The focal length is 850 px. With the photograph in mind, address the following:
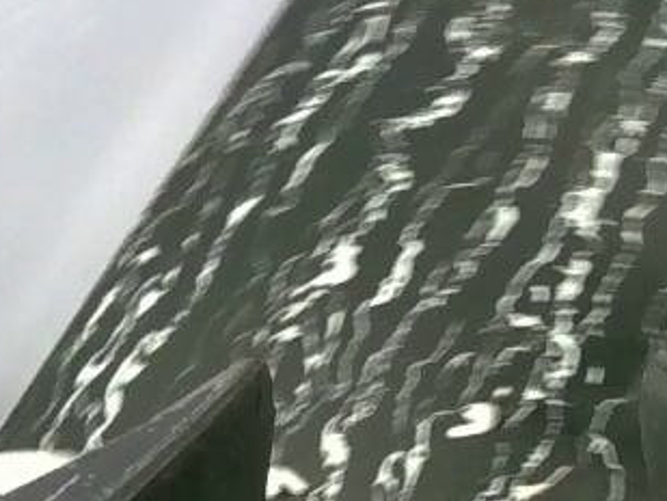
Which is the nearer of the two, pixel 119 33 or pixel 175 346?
pixel 175 346

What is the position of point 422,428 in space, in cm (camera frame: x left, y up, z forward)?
(-5.6, -11.3, 53.2)

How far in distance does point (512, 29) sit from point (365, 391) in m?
0.304

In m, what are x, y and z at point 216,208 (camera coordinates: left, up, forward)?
(0.097, 0.035, 0.742)

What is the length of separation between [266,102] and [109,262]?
0.200 m

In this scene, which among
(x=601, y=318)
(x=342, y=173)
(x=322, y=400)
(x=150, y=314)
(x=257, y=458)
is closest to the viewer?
(x=257, y=458)

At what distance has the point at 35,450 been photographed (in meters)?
0.723

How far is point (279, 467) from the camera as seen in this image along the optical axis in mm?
580

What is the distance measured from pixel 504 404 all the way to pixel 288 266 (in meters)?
0.223

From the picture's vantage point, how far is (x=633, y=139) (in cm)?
54.4

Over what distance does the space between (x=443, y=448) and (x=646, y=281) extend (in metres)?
0.161

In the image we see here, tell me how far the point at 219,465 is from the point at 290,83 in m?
0.673

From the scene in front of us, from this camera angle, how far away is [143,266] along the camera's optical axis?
758mm

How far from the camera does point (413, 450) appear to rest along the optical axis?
529 mm

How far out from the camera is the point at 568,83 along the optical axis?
596 mm

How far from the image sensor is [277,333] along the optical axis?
639mm

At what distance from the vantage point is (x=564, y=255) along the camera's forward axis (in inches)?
20.95

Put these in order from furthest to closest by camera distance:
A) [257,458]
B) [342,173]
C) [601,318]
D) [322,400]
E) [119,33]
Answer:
[119,33] → [342,173] → [322,400] → [601,318] → [257,458]

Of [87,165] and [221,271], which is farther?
[87,165]

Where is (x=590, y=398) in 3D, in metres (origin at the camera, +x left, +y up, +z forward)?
(-0.150, -0.087, 0.479)

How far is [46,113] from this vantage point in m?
0.754

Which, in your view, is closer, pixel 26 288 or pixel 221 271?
pixel 221 271

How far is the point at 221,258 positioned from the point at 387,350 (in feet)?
0.636
